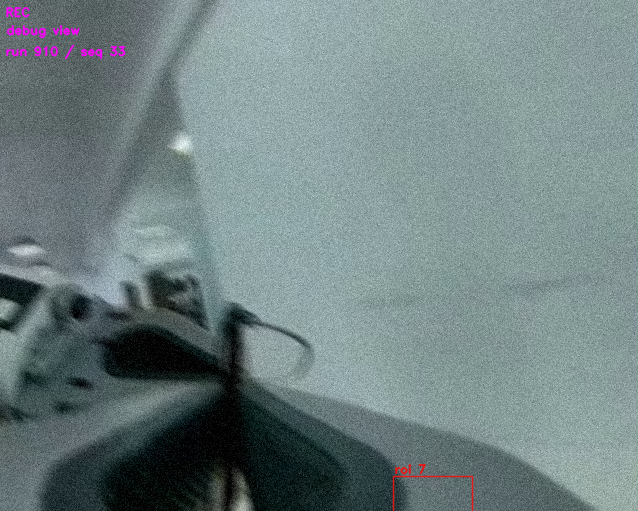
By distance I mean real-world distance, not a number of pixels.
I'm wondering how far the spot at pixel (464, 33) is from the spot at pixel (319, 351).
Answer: approximately 764 mm
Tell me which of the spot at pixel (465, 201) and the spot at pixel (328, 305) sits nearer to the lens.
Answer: the spot at pixel (465, 201)
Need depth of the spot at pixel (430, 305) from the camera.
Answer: approximately 566 mm
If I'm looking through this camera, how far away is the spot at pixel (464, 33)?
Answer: approximately 413 mm
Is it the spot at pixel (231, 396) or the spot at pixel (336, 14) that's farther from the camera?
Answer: the spot at pixel (336, 14)
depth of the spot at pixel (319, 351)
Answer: approximately 790 mm
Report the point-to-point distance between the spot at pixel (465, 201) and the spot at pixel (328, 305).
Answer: approximately 394 mm
